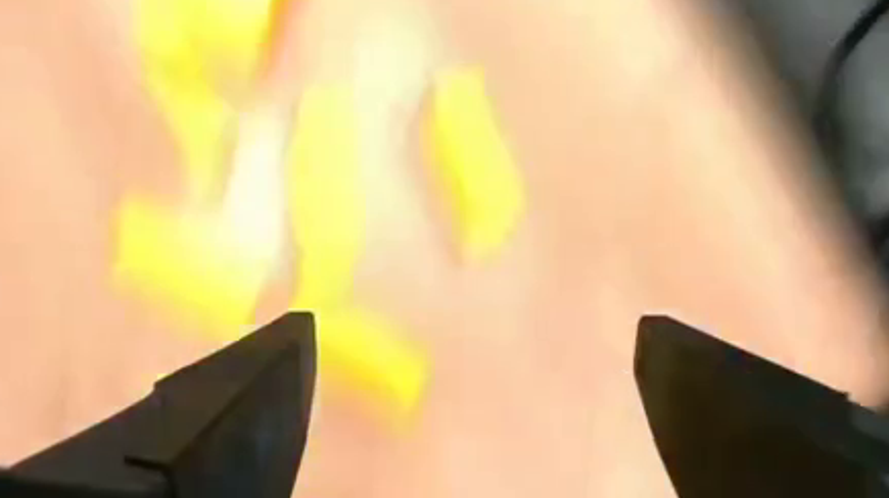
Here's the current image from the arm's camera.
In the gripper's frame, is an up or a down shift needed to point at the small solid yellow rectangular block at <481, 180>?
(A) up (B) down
B
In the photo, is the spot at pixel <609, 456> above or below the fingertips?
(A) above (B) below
B
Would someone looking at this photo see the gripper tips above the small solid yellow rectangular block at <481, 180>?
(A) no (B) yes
A
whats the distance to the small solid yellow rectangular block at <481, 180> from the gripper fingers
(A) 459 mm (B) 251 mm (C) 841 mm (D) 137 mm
B
